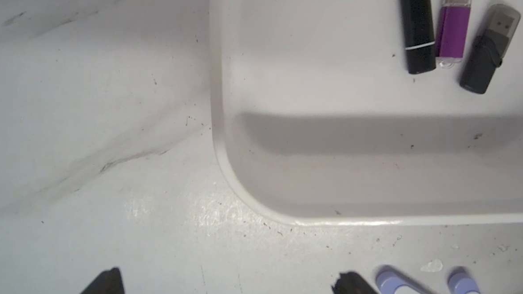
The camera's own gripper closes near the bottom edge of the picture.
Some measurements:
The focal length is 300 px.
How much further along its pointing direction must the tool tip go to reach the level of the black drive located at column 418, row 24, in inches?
5.4 inches
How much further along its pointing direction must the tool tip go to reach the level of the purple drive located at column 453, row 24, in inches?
5.5 inches
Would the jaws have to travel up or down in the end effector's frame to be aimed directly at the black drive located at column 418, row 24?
Up
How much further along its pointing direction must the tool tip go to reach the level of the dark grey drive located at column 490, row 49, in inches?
5.3 inches
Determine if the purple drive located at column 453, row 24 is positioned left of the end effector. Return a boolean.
False
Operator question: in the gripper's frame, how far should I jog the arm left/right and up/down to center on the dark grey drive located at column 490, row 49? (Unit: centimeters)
Right by 17.0 centimeters, then up by 3.7 centimeters
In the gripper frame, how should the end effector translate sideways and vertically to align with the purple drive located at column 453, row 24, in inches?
Right by 5.7 inches, then up by 2.0 inches
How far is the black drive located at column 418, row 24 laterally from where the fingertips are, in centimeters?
Right by 12.0 centimeters
